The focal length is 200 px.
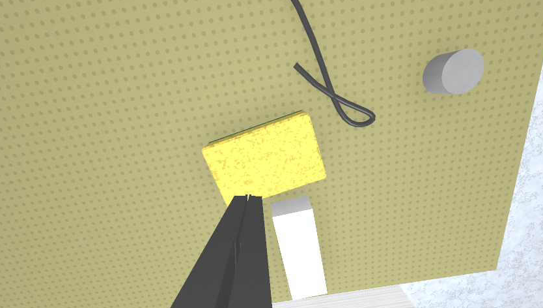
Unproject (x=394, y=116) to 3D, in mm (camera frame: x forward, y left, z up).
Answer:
(219, -134, 41)

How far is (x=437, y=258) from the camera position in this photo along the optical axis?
279 mm

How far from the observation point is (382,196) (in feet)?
0.812

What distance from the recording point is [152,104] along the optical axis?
20.5 centimetres

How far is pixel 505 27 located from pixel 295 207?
0.902 ft

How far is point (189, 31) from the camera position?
0.188m

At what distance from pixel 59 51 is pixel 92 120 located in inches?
2.59

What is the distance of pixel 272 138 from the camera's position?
0.191 meters

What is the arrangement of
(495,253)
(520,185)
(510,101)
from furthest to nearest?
(520,185) > (495,253) > (510,101)

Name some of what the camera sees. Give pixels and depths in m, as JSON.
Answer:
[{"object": "cylinder", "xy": [453, 72], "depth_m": 0.186}, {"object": "sponge", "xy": [266, 158], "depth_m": 0.196}, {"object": "block", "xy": [299, 246], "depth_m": 0.228}]

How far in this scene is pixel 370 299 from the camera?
0.554 meters

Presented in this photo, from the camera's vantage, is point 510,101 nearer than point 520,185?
Yes

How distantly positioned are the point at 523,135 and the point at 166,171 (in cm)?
41.1

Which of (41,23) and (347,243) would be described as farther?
(347,243)

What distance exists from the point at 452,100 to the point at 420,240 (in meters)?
0.180

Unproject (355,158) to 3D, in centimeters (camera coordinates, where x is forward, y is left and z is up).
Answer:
(23.1, -9.7, -0.5)

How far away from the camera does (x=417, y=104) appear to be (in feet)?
0.712

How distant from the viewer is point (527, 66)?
0.210 metres
